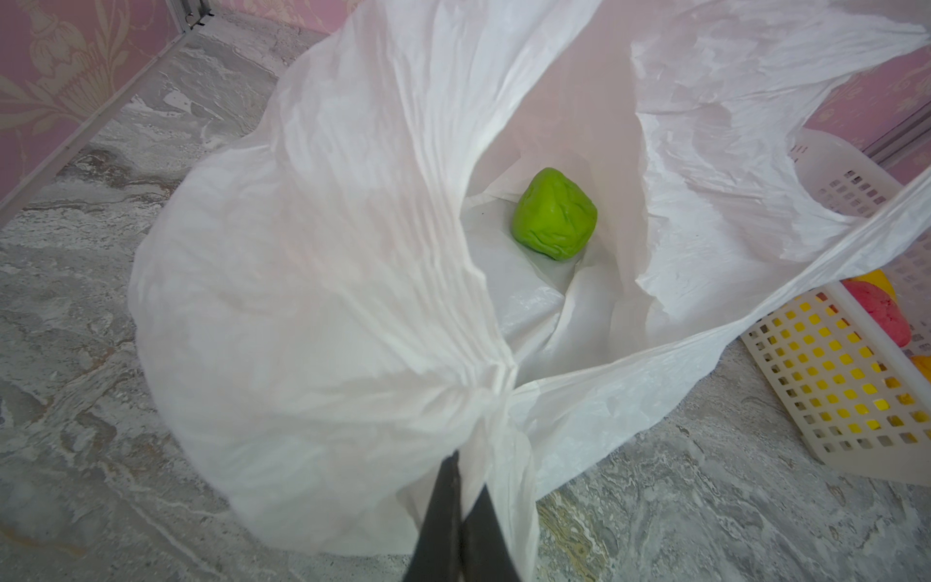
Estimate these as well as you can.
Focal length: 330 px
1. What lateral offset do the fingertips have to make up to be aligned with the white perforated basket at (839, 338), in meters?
0.291 meters right or so.
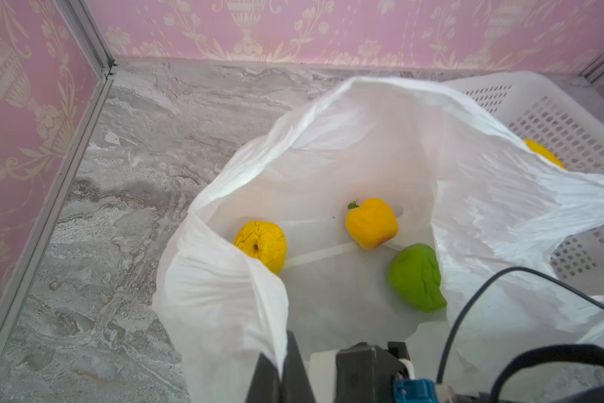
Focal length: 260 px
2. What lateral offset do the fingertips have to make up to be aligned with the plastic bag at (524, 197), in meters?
0.191 meters right or so.
